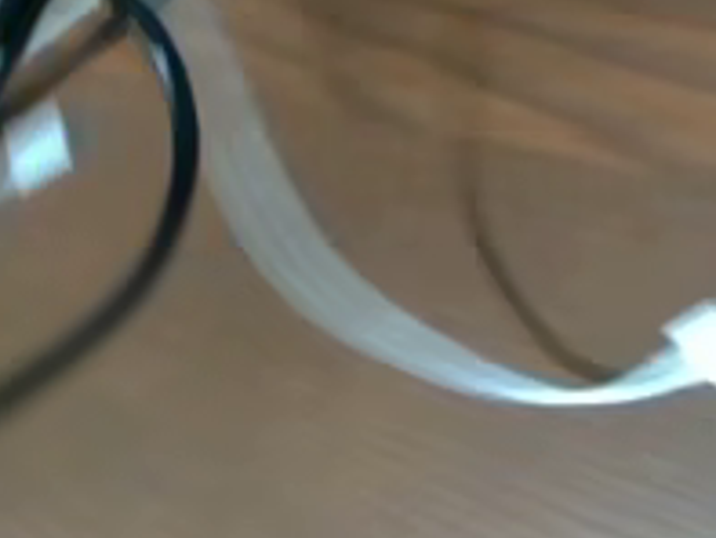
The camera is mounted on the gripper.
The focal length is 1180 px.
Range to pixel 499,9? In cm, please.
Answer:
32.1 cm from the camera.
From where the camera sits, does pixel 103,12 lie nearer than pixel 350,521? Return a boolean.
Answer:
false
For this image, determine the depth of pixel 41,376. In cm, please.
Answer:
It's about 42.8 cm away.
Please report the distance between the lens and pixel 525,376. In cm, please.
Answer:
Maybe 30.2 cm.
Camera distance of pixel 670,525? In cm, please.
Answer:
About 27.5 cm from the camera.
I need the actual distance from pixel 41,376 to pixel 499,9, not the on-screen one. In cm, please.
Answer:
Around 21.8 cm.
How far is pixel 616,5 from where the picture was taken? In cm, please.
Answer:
30.0 cm.
